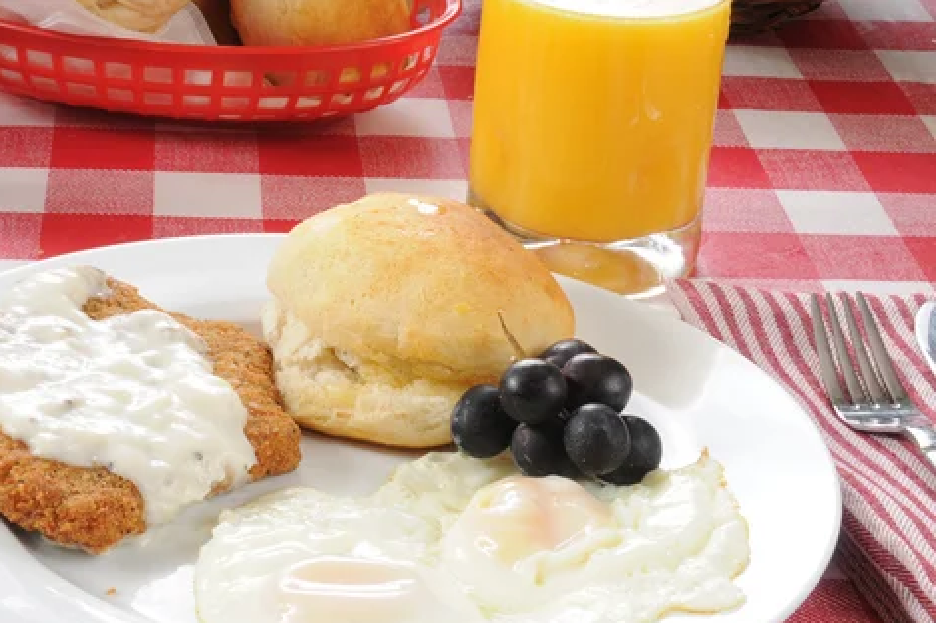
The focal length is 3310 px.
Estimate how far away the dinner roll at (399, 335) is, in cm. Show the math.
Edge pixels: (262, 319), (575, 319)
Real size: about 9.0 cm
Size in pixels = 575 - 262 = 313 px
Distance = focal length * real size / size in pixels = 3310 * 9.0 / 313 = 95.2 cm
